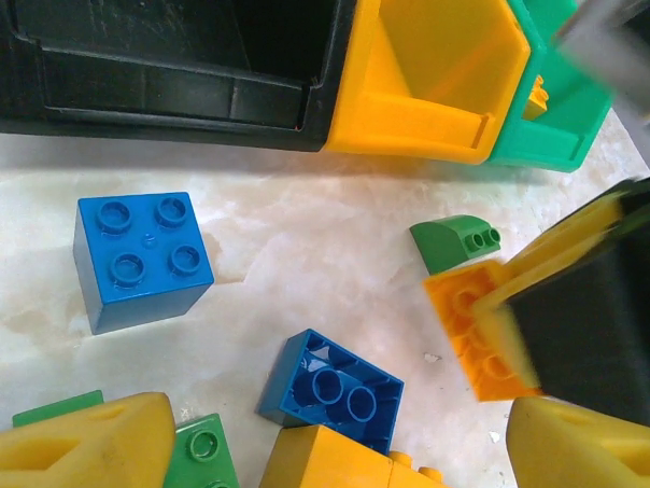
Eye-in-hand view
### How much do the fingers need to go left or right to get in line with the studded blue brick at x=144, y=272? A rough figure will do. Use a full sentence.
Compared with the fingertips, the studded blue brick at x=144, y=272 sits off to the side by 54 millimeters to the left.

### To aim at the yellow brick at x=321, y=474, where should the TCP go, across and up or down? A rough figure will do. Use a full sentence.
To point right at the yellow brick at x=321, y=474, I need to shift 6 millimeters to the left and 46 millimeters down.

### so is the green brick at x=201, y=485 left of the tool tip or what
Yes.

### How much further along its pointing direction must the tool tip go to reach the level of the green brick at x=201, y=485? A rough figure will do. Use a full sentence.
In the gripper's forward direction, the gap from the tips to the green brick at x=201, y=485 measures 13 millimeters.

